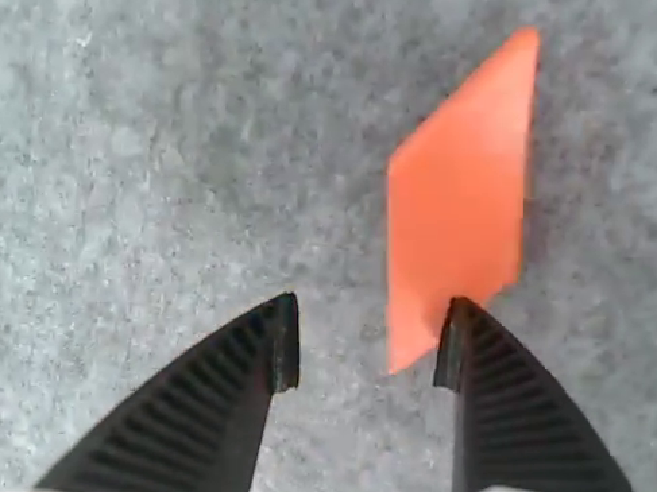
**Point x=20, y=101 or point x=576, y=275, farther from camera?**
point x=20, y=101

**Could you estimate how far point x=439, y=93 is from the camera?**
118 millimeters

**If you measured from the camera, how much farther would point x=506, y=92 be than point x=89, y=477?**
28 millimeters

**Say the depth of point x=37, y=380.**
181 millimeters

